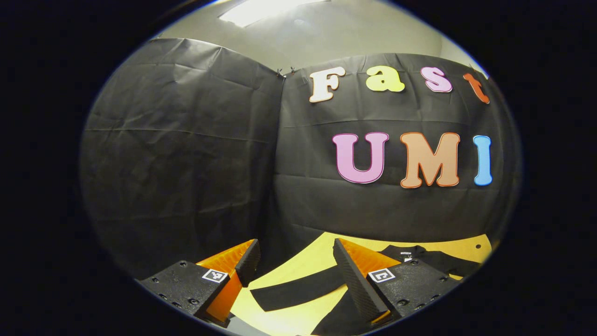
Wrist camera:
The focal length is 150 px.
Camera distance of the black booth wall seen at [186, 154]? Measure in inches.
19.3 inches

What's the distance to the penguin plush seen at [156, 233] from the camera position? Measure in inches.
This image doesn't seem to have a penguin plush in it.

